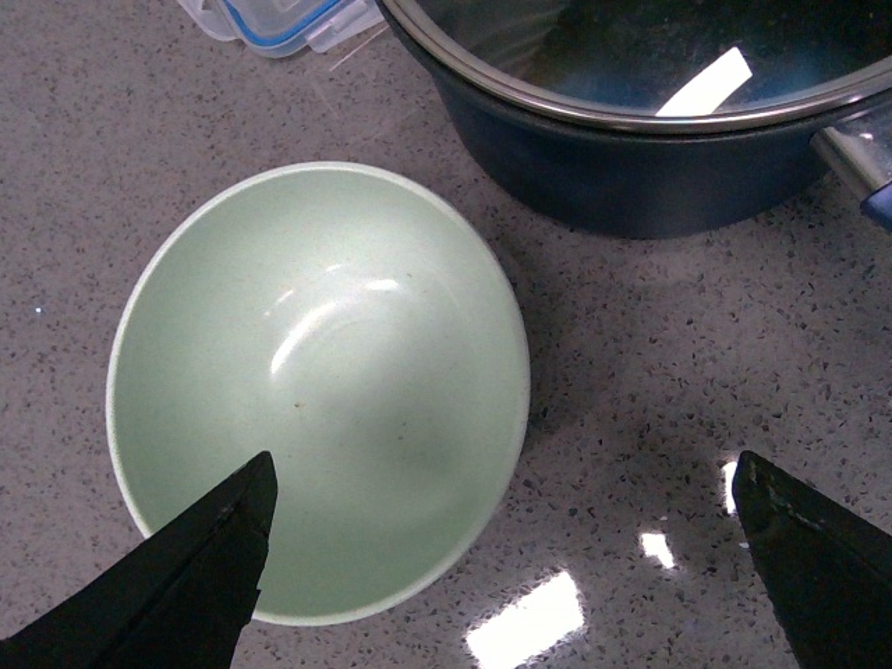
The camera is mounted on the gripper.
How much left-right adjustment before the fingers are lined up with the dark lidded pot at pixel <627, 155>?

right 3.4 cm

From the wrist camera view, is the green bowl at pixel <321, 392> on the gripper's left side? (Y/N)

Y

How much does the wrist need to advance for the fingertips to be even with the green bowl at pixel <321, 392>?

9.6 cm

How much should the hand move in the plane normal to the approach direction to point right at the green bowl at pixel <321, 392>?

left 5.5 cm, down 5.2 cm

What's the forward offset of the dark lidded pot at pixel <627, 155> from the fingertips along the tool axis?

5.6 cm

